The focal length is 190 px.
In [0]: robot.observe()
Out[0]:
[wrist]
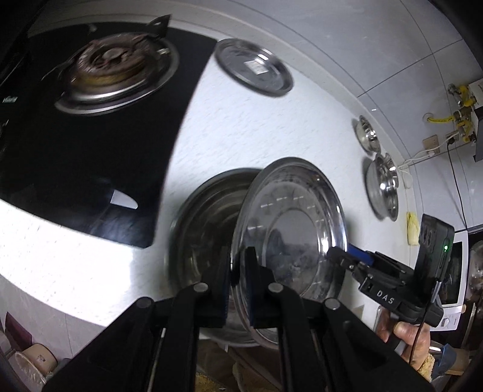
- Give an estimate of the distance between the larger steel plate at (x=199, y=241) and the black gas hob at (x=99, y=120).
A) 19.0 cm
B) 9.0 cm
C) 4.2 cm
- A
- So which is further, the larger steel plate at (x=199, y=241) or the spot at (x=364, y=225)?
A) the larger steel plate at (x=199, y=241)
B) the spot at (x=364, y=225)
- B
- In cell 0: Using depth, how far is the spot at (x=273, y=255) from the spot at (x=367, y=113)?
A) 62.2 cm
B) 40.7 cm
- A
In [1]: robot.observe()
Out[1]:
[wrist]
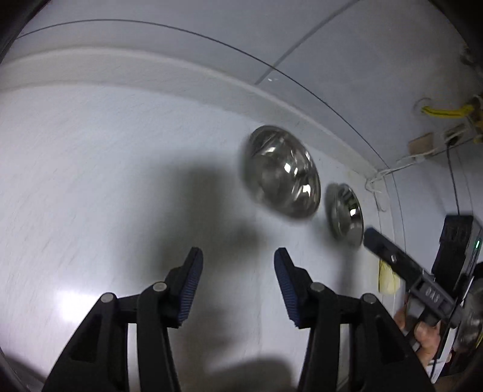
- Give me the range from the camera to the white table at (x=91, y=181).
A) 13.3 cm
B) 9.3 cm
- A
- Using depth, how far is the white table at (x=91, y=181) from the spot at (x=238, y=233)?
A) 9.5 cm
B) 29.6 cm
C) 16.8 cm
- C
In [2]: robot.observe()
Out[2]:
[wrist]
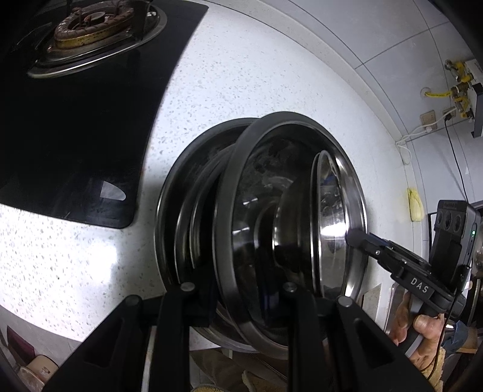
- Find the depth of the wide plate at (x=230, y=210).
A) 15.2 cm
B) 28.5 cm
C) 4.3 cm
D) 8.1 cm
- D
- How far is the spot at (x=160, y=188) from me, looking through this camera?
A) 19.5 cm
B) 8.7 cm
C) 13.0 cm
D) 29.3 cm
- C
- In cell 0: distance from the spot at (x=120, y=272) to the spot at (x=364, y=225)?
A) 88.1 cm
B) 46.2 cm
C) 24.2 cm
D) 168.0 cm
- B
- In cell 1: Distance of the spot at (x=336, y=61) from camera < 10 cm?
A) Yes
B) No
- B
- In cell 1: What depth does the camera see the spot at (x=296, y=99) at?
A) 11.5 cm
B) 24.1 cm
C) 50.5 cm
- B
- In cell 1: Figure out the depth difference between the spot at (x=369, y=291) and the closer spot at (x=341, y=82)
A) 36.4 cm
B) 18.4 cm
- B
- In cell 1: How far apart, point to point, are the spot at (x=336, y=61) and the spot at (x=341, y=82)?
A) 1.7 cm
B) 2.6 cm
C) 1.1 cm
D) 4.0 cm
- D
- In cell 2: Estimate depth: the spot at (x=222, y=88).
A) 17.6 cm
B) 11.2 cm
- A
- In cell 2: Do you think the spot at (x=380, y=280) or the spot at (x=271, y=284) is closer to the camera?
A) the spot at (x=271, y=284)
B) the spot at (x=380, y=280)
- A
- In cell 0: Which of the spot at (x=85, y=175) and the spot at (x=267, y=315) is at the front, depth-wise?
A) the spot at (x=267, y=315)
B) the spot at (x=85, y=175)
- A
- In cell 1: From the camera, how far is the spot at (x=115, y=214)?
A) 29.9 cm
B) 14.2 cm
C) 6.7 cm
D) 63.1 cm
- B
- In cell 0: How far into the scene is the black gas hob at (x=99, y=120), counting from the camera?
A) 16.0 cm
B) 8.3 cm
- A
